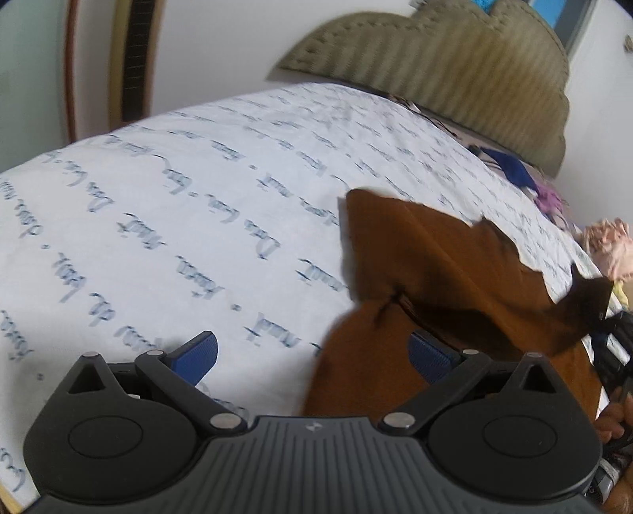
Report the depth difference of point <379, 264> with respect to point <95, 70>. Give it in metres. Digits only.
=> -0.350
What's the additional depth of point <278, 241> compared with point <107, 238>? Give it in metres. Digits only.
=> 0.065
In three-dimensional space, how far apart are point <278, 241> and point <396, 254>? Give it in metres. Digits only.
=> 0.103
